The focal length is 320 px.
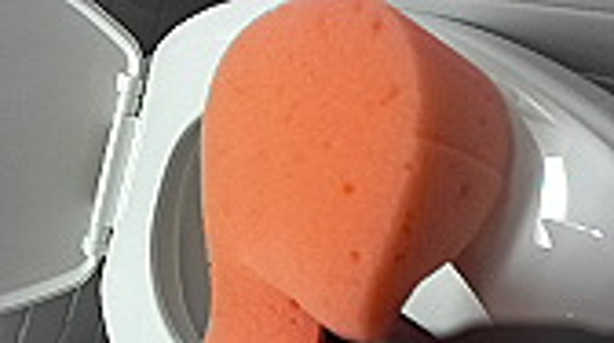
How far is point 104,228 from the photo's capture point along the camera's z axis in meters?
0.35

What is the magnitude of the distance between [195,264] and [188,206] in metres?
0.07

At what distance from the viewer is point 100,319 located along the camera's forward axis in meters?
0.75

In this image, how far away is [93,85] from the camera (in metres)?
0.33

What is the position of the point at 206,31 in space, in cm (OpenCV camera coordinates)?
(-7.7, -12.1, 26.8)

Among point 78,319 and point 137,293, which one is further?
point 78,319

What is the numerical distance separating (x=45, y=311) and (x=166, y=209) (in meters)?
0.57

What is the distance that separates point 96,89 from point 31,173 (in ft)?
0.35

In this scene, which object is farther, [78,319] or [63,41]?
[78,319]

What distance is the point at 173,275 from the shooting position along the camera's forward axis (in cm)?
34.7

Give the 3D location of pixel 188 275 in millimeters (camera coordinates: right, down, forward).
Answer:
(-126, 116, 365)

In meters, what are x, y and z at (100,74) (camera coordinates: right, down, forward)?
(-0.204, -0.103, 0.328)

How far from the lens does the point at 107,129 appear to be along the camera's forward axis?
0.34 m

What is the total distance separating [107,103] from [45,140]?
6.8cm

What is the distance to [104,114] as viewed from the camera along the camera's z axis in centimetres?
33.9

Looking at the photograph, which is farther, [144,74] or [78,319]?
[78,319]

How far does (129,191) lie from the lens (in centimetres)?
34.1

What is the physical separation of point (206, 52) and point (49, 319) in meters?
0.74

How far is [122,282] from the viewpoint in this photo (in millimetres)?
333

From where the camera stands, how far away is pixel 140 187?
0.33m

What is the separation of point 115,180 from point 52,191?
2.40 inches
